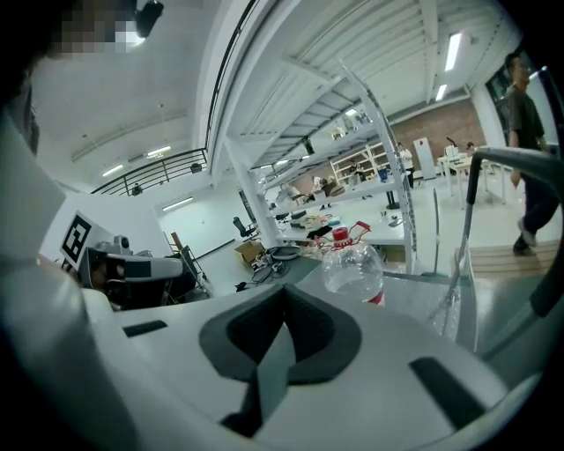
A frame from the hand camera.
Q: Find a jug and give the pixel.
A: (351, 266)
